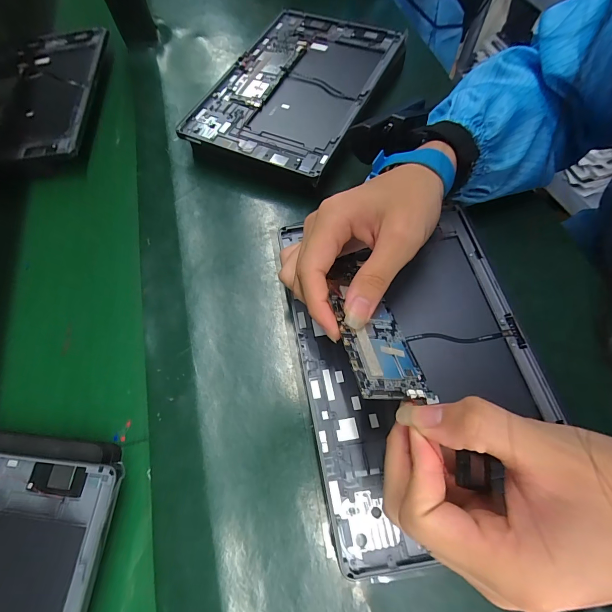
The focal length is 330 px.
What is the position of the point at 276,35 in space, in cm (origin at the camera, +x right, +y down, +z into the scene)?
(-3.7, -32.2, 38.1)

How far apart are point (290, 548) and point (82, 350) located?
228 millimetres

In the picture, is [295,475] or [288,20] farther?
[288,20]

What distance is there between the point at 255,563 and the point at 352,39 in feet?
1.678

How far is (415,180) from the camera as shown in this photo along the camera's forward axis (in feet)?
0.775

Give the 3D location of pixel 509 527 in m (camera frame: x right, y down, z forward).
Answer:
(0.078, 0.086, 0.134)

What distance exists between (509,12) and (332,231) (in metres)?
1.091

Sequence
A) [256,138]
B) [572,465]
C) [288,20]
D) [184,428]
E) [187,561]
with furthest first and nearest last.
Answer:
[288,20] > [256,138] > [184,428] > [187,561] > [572,465]

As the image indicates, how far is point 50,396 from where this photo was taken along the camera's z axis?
0.256 metres

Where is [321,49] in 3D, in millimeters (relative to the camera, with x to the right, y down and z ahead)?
(17, -303, 382)

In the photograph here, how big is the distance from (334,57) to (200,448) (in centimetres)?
43.2

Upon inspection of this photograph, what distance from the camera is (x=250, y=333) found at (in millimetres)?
272

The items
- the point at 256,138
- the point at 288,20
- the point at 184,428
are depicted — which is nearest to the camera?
the point at 184,428

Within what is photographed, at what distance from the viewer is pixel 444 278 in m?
0.285

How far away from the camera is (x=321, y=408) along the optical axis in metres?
0.234

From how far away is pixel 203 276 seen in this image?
0.294 m

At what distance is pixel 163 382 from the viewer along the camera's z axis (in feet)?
0.818

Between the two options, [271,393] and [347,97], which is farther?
[347,97]

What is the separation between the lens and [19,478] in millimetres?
207

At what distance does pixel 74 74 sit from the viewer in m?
0.388

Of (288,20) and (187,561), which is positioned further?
(288,20)

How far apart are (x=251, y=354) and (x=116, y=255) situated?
0.170 meters

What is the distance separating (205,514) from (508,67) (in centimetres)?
43.6
